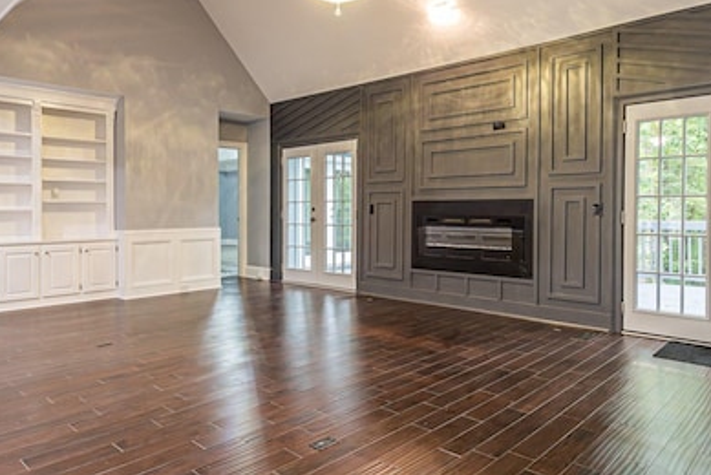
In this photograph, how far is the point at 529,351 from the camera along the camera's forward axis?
14.6 feet

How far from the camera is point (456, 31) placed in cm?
561

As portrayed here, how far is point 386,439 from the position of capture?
108 inches

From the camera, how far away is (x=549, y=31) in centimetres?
520

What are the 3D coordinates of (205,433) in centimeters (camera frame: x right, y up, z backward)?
(-77, -99, -280)

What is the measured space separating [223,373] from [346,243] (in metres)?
3.91

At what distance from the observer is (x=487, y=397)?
3.37 metres

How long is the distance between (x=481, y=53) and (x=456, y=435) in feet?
14.3

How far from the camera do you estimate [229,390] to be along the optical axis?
3432 millimetres

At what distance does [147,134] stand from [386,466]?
5.60 meters

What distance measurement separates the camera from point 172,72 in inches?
270

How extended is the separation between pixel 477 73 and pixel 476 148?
0.84 m

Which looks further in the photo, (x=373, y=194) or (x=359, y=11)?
(x=373, y=194)

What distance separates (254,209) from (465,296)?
3.91 meters

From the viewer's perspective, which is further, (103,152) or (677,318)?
(103,152)

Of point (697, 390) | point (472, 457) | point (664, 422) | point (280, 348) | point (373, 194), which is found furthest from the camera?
point (373, 194)

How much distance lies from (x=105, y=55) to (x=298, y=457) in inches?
220

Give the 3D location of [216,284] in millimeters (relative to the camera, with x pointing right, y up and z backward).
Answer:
(-1955, -633, -7550)

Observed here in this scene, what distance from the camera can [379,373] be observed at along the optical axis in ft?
12.5

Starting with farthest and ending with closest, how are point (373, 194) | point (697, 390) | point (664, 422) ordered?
point (373, 194) → point (697, 390) → point (664, 422)

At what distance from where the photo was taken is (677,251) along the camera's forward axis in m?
4.80

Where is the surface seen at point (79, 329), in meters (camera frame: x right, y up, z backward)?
(-2.61, -0.86, -5.08)
